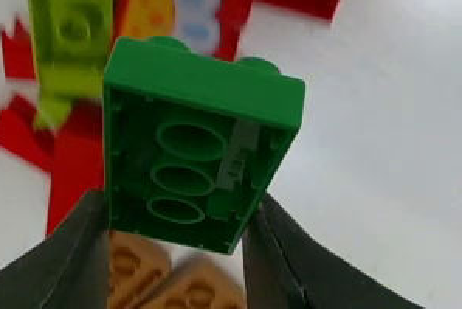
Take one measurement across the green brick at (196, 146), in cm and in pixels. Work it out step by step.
Physical span ≈ 3.0 cm
Endpoints: (106, 125), (278, 165)
Span in the image = √((278 - 106)² + (165 - 125)²) = 177 px
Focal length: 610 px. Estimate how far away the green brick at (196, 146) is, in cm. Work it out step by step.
Depth = focal length × physical span / span in the image = 610 × 3.0 / 177 = 10.3 cm
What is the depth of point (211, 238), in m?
0.146
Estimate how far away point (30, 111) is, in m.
0.259
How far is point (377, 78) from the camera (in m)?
0.234
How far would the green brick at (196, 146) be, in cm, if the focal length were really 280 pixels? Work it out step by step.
Depth = focal length × physical span / span in the image = 280 × 3.0 / 177 = 4.7 cm
